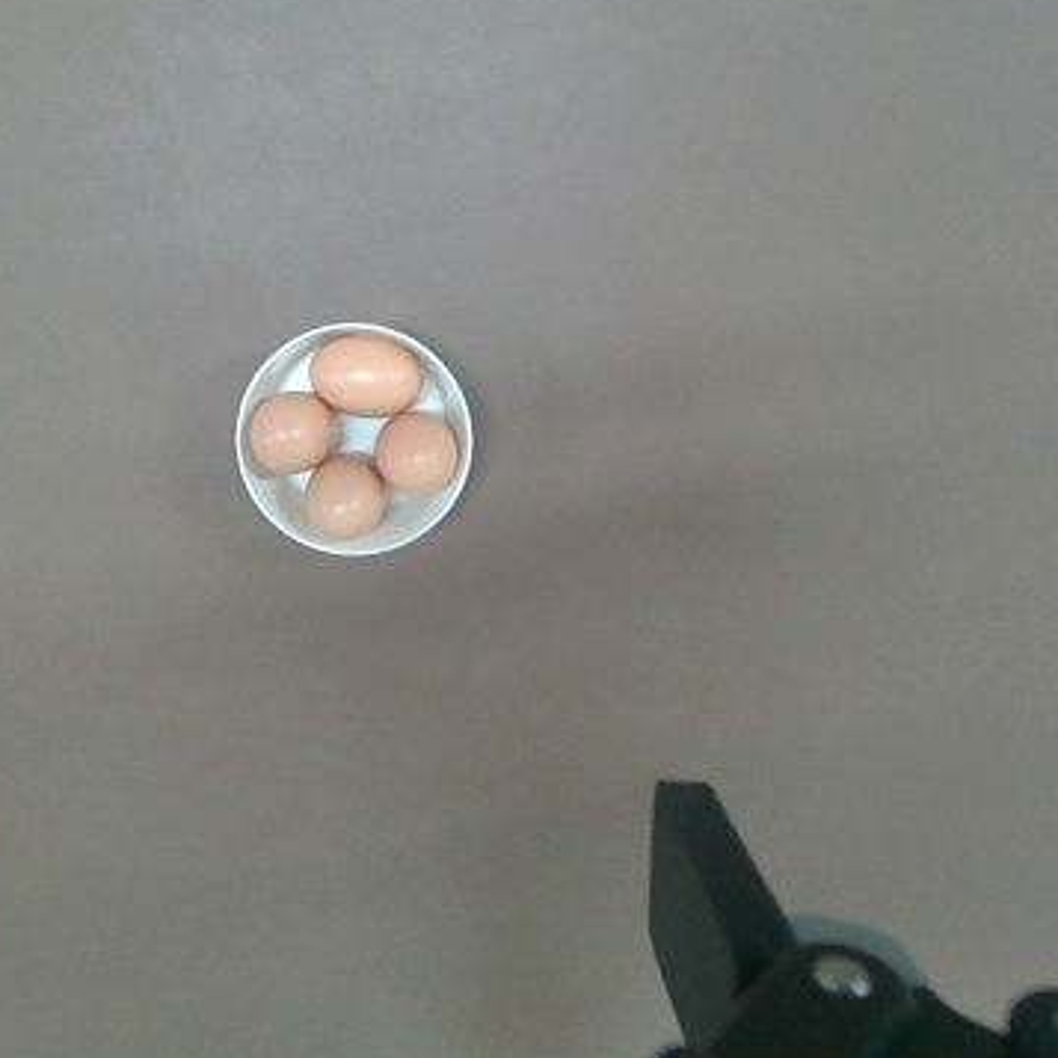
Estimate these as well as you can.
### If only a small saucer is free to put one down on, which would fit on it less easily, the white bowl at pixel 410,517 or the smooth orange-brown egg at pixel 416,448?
The white bowl.

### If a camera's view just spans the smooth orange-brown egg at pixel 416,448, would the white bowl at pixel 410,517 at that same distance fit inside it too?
No.

